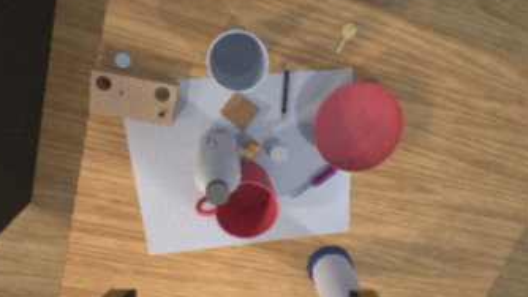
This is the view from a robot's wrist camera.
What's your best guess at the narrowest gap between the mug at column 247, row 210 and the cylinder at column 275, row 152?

around 0.023 metres

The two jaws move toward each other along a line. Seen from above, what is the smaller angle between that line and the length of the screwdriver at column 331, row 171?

around 37°

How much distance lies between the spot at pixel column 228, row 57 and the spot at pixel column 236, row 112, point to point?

around 0.089 metres

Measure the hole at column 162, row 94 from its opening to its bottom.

around 0.017 metres

